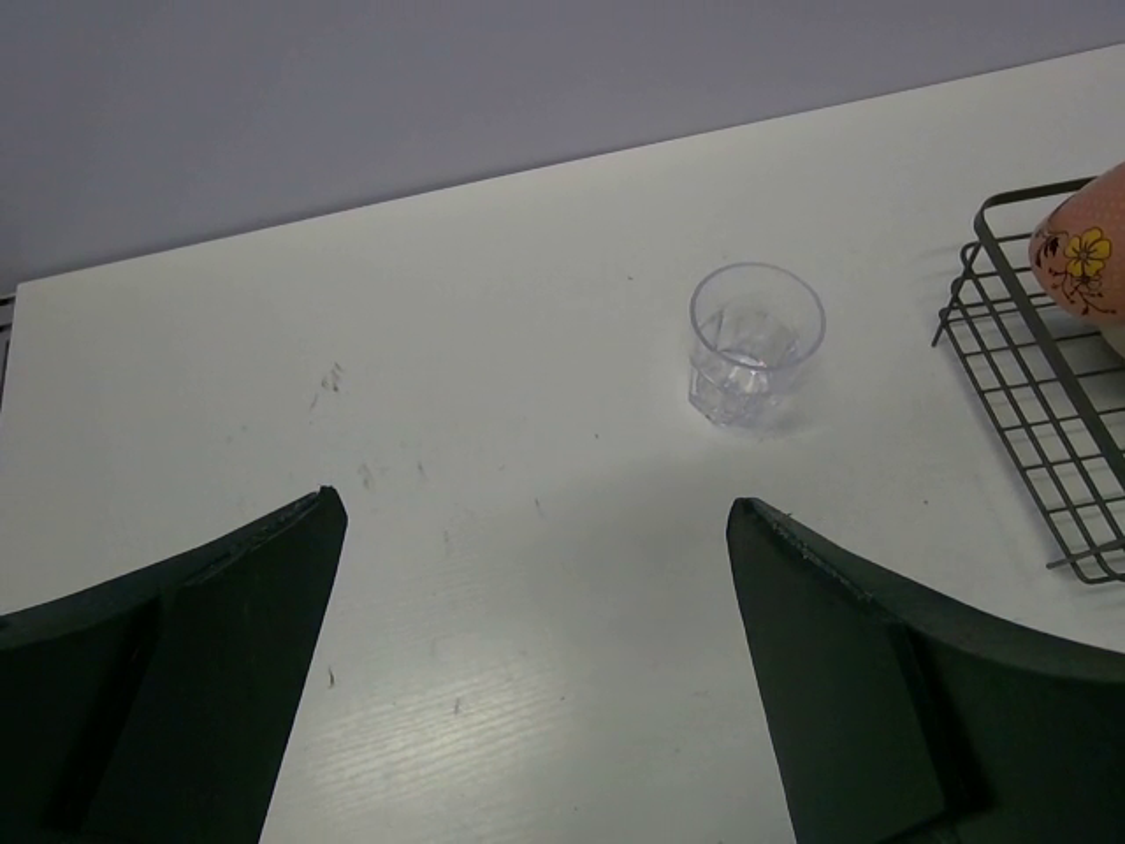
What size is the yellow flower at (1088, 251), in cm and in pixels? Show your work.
Real size: about 2.5 cm
Edges: (1088, 231), (1088, 276)
Apparent size = 276 - 231 = 45 px
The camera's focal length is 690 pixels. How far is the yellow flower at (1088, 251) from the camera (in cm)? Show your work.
Distance from the camera = focal length * real size / apparent size = 690 * 2.5 / 45 = 38.3 cm
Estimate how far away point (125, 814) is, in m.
0.080
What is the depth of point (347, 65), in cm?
49.5
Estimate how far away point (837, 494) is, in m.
0.461
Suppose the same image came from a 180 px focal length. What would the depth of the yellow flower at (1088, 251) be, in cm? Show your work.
Distance from the camera = focal length * real size / apparent size = 180 * 2.5 / 45 = 10.0 cm
